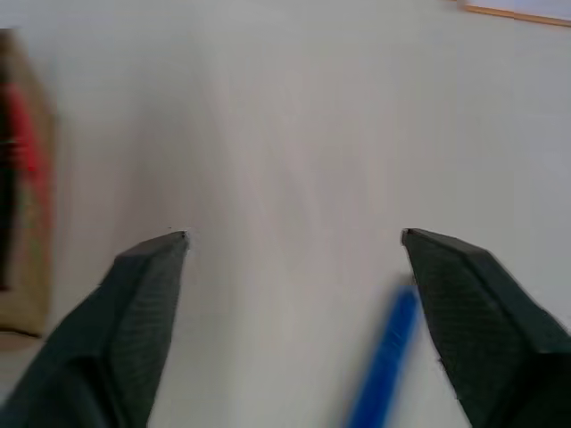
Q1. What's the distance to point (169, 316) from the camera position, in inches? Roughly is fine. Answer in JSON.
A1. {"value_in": 3}

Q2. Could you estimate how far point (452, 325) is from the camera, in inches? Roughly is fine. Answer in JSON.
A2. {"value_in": 3}

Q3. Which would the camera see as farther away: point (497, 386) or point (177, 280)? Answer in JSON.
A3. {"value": "point (177, 280)"}

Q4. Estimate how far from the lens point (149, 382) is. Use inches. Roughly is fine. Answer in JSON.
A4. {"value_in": 3}

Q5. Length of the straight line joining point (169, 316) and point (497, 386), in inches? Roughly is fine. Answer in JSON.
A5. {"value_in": 3}

